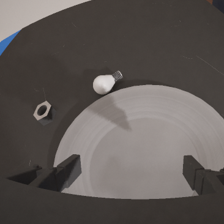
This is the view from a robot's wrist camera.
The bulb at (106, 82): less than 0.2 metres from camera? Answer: no
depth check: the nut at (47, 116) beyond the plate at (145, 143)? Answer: yes
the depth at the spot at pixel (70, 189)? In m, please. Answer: 0.205 metres
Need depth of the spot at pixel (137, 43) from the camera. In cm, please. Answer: 36.4 centimetres
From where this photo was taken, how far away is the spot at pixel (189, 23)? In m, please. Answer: 0.368 metres
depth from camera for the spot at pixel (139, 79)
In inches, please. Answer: 11.6 inches
